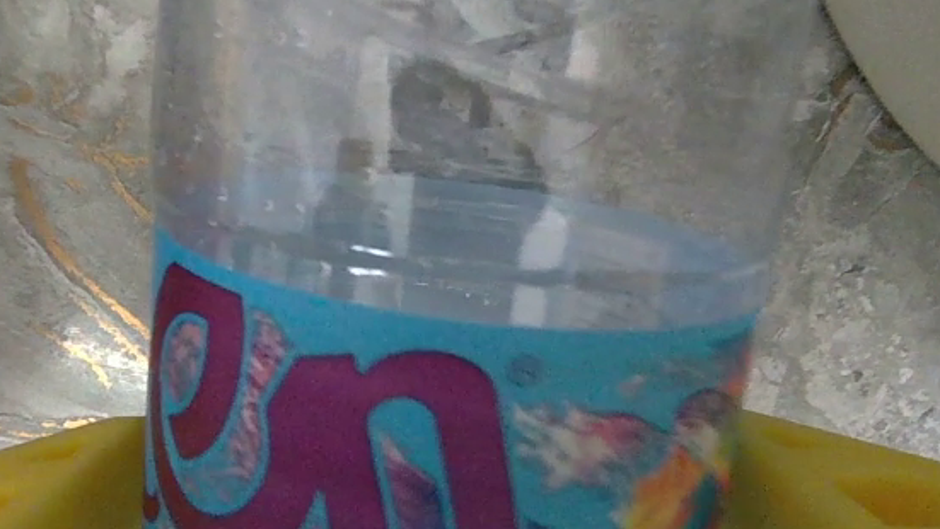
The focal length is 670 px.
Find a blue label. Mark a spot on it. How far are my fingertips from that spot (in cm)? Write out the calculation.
Where the fingertips would meet: at (424, 444), depth ≈ 9.3 cm
Blue label: at (348, 451), depth ≈ 5.5 cm
Forward = object depth − fingertip depth = 5.5 − 9.3 = -3.8 cm
Right of the fingertips ≈ -0.7 cm
Down from the fingertips ≈ -1.4 cm
Distance = √(forward² + right² + down²) = √((-3.8)² + (-0.7)² + (-1.4)²) = 4.1 cm
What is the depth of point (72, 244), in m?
0.116
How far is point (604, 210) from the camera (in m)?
0.119
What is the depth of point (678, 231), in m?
0.122
